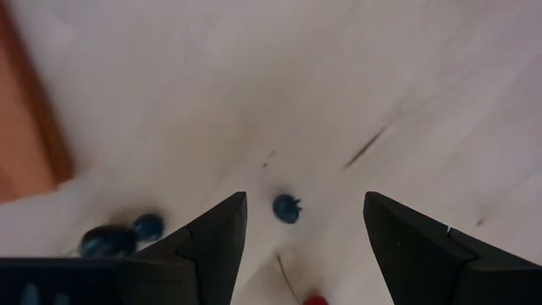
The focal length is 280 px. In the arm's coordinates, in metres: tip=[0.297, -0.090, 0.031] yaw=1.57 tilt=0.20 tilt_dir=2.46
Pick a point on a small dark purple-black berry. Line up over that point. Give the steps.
Small dark purple-black berry: at (286, 207)
Where the gripper would land: (279, 170)
Offset right in the image ≈ 0.004 m
Offset up in the image ≈ -0.022 m
Image right, in the arm's axes = (cos(yaw), sin(yaw)) = (cos(1.57), sin(1.57)) = (0.001, 1.000)
Image up, in the arm's axes = (-sin(yaw), cos(yaw)) = (-1.000, 0.001)
Move = offset right · image right + offset up · image up = 0.004 · (0.001, 1.000) + (-0.022) · (-1.000, 0.001) = (0.022, 0.004) m
Goal = tip + move = (0.297, -0.090) + (0.022, 0.004) = (0.319, -0.086) m
Distance to move = √(0.022² + 0.004²) = 0.022 m
Lined up before the move (within 0.02 m)? 0.022 ≥ 0.02, so no
